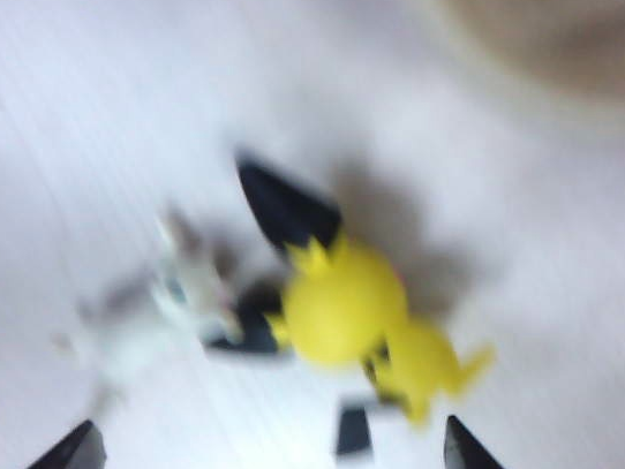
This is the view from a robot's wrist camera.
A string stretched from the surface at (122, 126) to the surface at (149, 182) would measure 0.7 in.
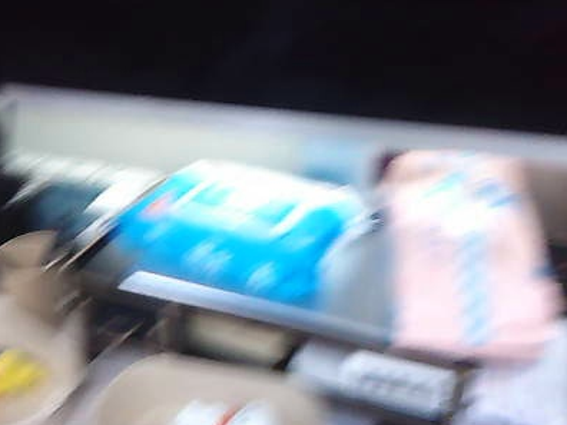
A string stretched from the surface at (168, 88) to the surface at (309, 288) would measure 8.1 in.
